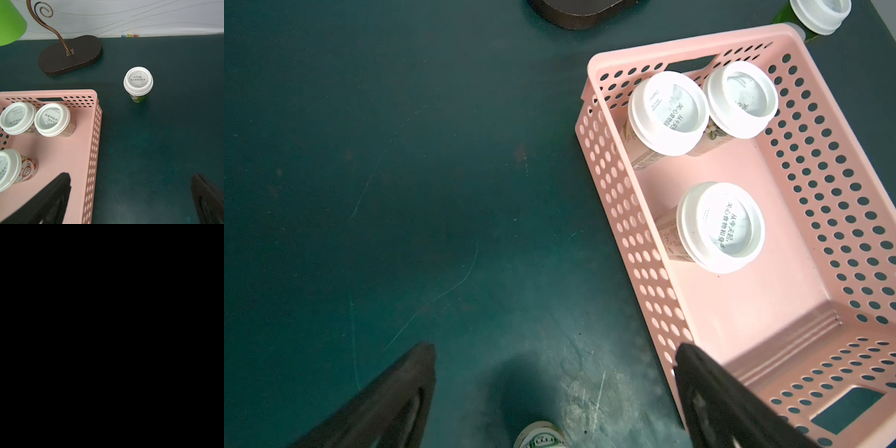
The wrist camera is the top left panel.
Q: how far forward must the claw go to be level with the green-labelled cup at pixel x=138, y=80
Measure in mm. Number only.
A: 242
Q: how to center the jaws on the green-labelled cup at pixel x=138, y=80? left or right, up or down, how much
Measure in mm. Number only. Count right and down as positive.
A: (23, -9)
